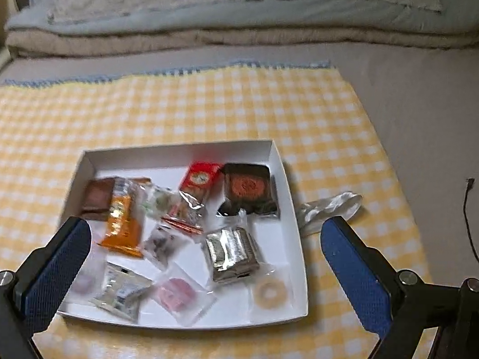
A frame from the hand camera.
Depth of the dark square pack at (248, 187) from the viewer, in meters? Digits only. 0.389
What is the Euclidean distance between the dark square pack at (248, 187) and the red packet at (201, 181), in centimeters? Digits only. 7.0
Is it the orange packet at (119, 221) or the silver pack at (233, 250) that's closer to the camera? silver pack
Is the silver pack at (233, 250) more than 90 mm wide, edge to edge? no
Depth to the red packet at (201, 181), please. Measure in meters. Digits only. 0.408
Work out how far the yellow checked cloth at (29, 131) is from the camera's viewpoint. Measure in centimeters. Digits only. 56.0
